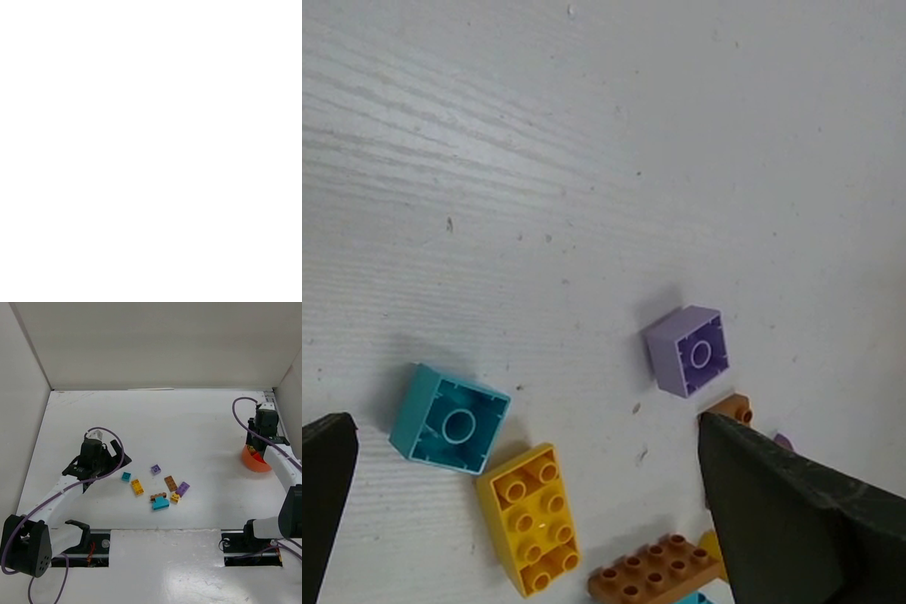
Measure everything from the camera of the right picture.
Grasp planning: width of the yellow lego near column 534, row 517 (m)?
about 0.035 m

